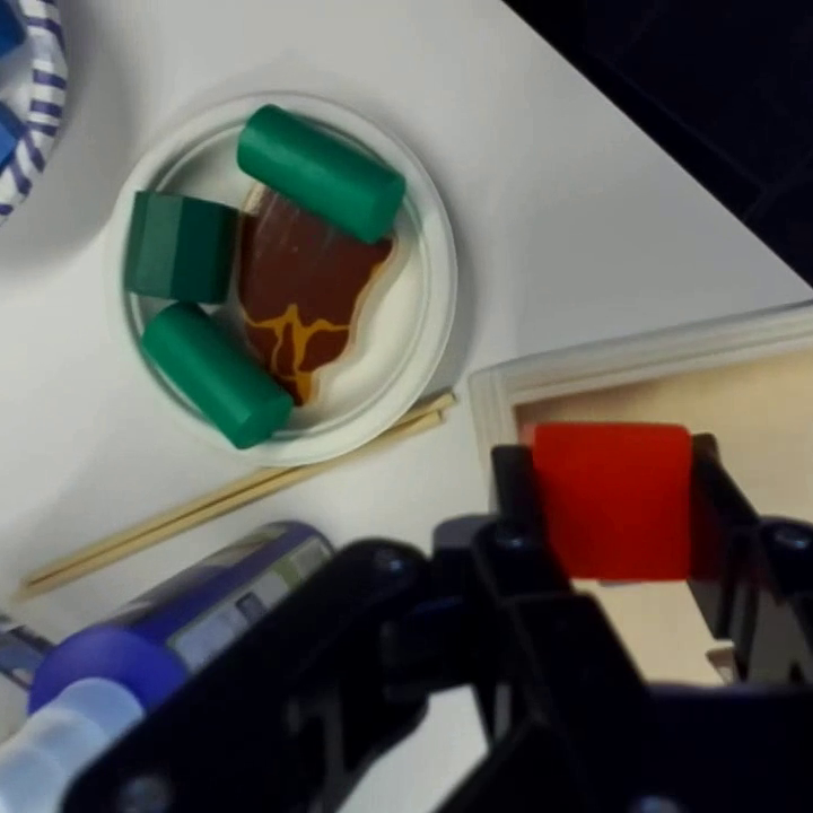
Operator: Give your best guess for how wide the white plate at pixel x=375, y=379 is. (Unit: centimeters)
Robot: 15.1cm.
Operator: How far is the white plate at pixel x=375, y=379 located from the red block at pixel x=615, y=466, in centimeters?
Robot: 19.9cm.
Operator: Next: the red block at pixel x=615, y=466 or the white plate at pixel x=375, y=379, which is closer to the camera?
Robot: The red block.
